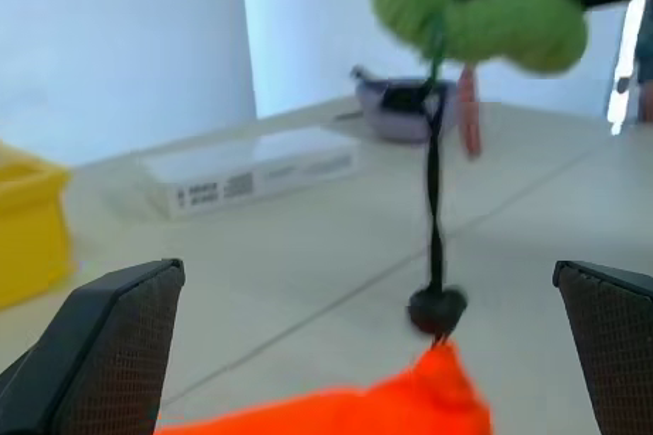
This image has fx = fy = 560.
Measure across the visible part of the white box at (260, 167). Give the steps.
True size ≈ 19.9 cm
Edge pixels: (148, 189), (358, 149)
Size in the image = sqrt((358 - 148)^2 + (189 - 149)^2) = 214 px
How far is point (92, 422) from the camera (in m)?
0.07
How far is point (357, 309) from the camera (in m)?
0.33
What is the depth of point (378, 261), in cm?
38.4
